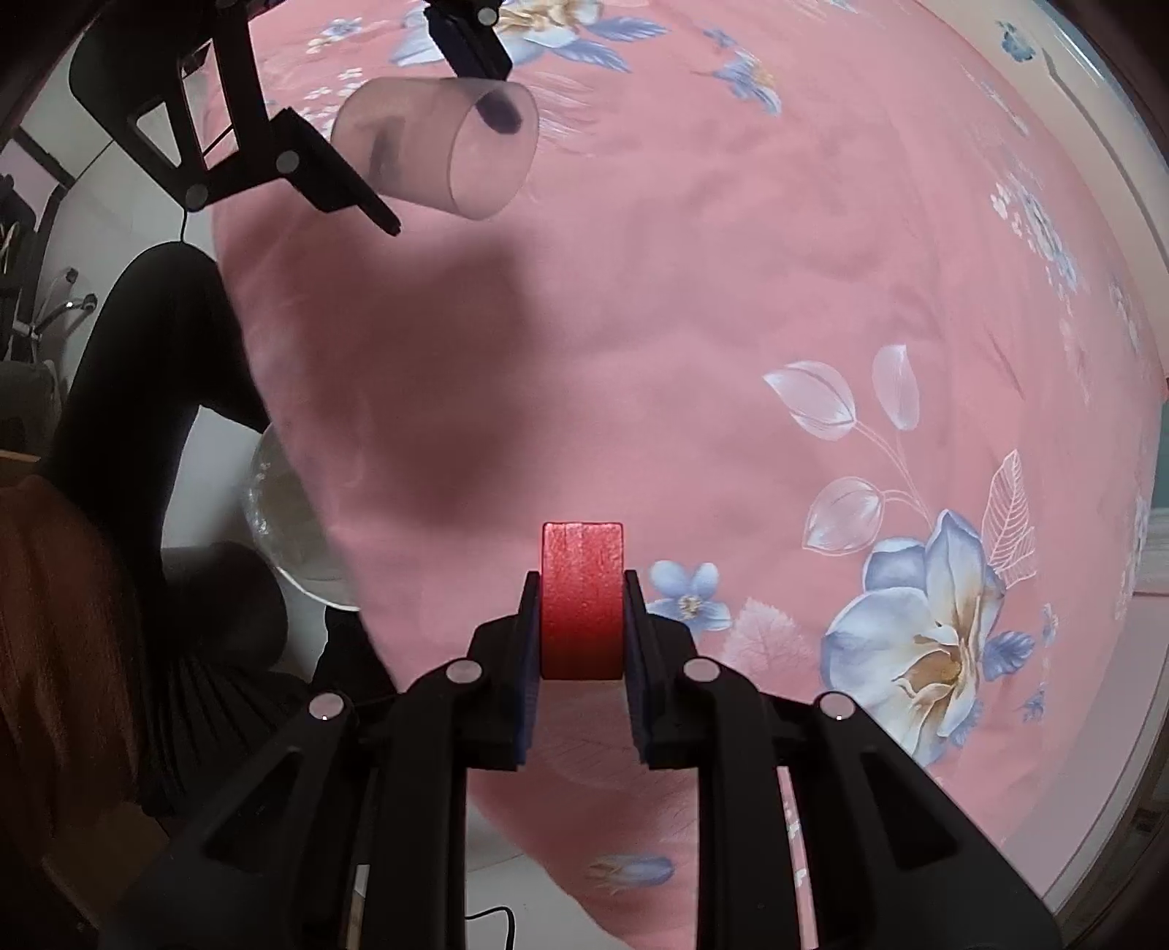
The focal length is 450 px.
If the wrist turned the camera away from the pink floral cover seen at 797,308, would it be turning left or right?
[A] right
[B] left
B
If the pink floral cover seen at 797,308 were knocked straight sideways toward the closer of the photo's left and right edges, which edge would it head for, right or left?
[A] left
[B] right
B
